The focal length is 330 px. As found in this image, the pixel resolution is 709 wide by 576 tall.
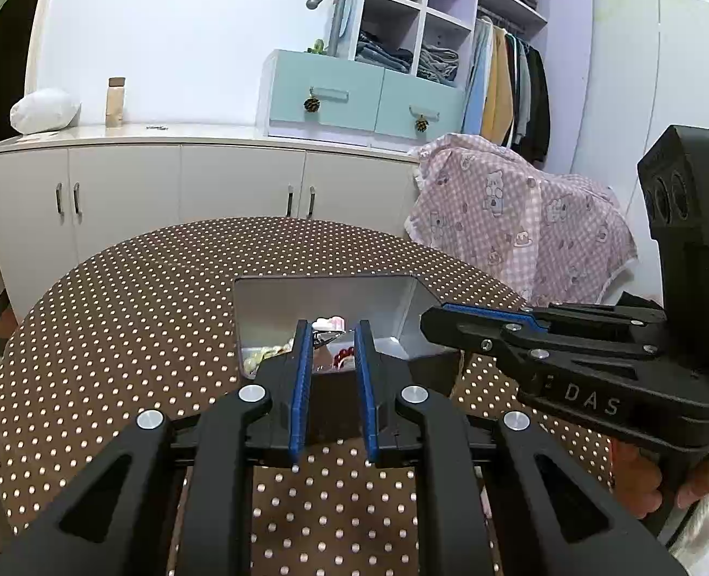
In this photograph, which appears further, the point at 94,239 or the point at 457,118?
the point at 457,118

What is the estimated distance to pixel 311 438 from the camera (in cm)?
18.1

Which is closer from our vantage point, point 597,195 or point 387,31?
point 597,195

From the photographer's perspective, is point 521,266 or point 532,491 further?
point 521,266

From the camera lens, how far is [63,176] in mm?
660

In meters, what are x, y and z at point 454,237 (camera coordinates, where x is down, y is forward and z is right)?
(-0.160, 1.055, 0.330)

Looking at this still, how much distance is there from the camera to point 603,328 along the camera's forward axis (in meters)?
0.13

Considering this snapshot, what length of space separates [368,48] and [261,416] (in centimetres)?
116.3

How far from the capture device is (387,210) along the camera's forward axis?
44.25 inches

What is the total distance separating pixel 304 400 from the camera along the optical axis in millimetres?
84

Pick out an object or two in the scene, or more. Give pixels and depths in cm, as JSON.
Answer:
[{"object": "box", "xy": [321, 281], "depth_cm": 23.5}]

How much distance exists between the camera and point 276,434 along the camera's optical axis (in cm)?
7.1

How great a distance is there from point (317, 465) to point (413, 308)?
14.2 centimetres

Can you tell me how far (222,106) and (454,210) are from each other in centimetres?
98.1

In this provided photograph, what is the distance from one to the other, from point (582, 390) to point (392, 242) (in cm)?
43.5

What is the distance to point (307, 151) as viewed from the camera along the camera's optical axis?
92.4 centimetres

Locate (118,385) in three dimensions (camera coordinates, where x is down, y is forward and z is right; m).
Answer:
(0.072, 0.180, -0.157)

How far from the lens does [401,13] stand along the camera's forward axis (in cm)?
92.9
